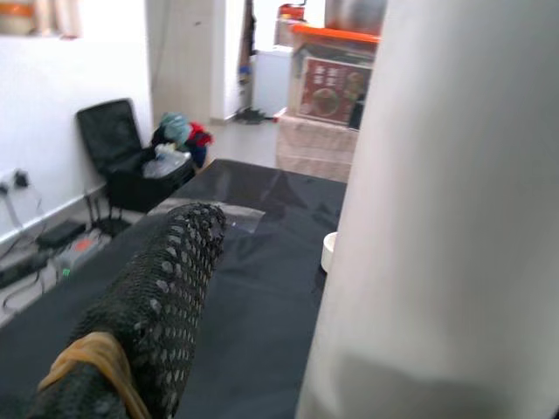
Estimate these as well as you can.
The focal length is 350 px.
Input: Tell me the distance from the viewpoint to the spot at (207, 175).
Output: 68.1 cm
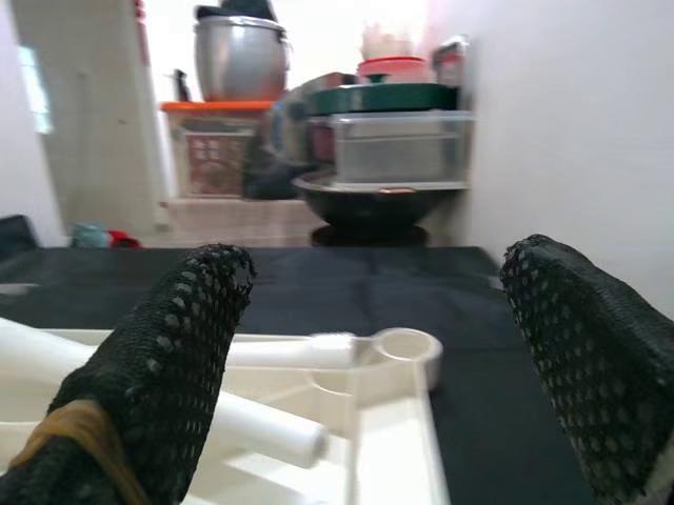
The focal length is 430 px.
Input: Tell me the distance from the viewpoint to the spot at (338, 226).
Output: 97.1 cm
